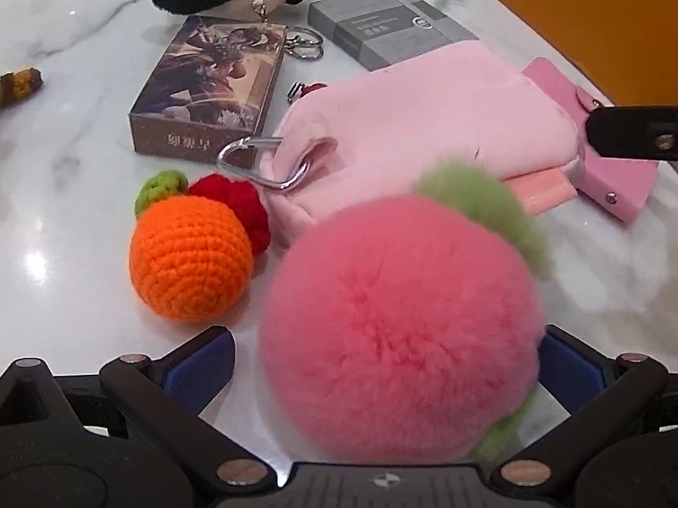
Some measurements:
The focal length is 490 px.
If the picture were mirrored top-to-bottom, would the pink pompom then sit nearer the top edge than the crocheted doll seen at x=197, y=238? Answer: Yes.
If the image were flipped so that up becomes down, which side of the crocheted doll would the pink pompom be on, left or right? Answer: Right.
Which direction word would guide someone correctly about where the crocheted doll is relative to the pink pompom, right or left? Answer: Left.
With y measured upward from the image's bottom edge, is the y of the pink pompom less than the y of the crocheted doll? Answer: Yes.
